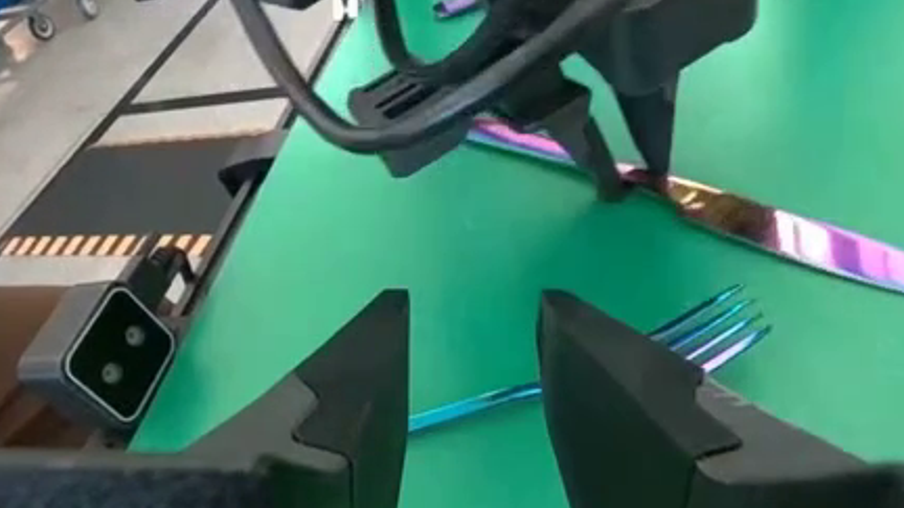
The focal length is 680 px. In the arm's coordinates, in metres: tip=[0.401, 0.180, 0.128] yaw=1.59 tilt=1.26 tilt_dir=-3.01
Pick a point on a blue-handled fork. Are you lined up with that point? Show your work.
Blue-handled fork: pixel (476, 408)
Going straight down, the gripper lands: below the image
Error right in the image: about -0.031 m
Error up in the image: about 0.064 m
Image right, in the arm's axes = (cos(yaw), sin(yaw)) = (cos(1.59), sin(1.59)) = (-0.019, 1.000)
Image up, in the arm's axes = (-sin(yaw), cos(yaw)) = (-1.000, -0.019)
Move = error right * image right + error up * image up = -0.031 * (-0.019, 1.000) + 0.064 * (-1.000, -0.019) = (-0.063, -0.032) m
New position = tip + move = (0.401, 0.180) + (-0.063, -0.032) = (0.338, 0.148) m
Length of the move = sqrt((-0.063)^2 + (-0.032)^2) = 0.071 m
Lined up (within 0.02 m)? 0.071 >= 0.02, so no
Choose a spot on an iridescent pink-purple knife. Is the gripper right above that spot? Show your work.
Iridescent pink-purple knife: pixel (827, 251)
Going straight down, the gripper lands: below the image
Error right in the image: about 0.102 m
Error up in the image: about 0.103 m
Image right, in the arm's axes = (cos(yaw), sin(yaw)) = (cos(1.59), sin(1.59)) = (-0.019, 1.000)
Image up, in the arm's axes = (-sin(yaw), cos(yaw)) = (-1.000, -0.019)
Move = error right * image right + error up * image up = 0.102 * (-0.019, 1.000) + 0.103 * (-1.000, -0.019) = (-0.105, 0.100) m
New position = tip + move = (0.401, 0.180) + (-0.105, 0.100) = (0.296, 0.280) m
Length of the move = sqrt((-0.105)^2 + 0.100^2) = 0.145 m
Lined up (within 0.02 m)? 0.145 >= 0.02, so no
